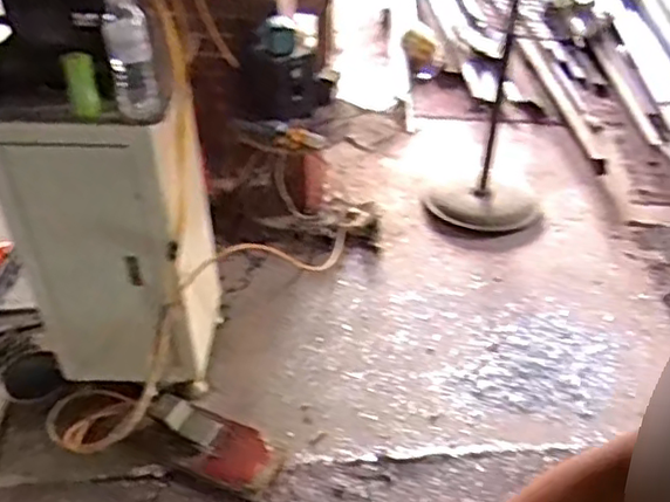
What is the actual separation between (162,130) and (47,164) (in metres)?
0.248

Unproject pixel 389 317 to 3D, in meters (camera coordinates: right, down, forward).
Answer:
(0.176, 0.216, 2.328)

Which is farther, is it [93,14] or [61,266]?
[61,266]

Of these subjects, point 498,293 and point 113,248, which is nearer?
point 113,248

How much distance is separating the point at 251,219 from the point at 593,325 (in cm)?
126.4

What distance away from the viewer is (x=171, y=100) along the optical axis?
1570 millimetres

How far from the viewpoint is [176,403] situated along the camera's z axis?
192.8cm

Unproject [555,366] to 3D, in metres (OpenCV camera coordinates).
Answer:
(0.672, 0.353, 2.161)

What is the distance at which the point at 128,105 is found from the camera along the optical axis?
4.800ft

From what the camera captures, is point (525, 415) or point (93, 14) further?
point (525, 415)

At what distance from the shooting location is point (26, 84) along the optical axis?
1.692 m

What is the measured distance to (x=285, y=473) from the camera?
1.826 metres

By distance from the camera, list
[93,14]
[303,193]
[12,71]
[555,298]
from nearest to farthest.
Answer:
[93,14]
[12,71]
[555,298]
[303,193]

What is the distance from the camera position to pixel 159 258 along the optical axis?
1729 millimetres

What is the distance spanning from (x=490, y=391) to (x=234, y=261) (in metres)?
0.967

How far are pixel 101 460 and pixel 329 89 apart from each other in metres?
1.538

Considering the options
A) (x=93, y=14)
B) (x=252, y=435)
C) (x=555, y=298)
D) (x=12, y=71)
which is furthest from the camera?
(x=555, y=298)

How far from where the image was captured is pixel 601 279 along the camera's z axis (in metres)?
2.495

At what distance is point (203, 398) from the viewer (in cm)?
201.0

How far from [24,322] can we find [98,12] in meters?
1.272

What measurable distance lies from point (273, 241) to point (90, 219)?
111.2cm

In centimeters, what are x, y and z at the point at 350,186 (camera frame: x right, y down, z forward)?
(6.7, -25.8, 297.0)

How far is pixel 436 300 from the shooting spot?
239.6cm
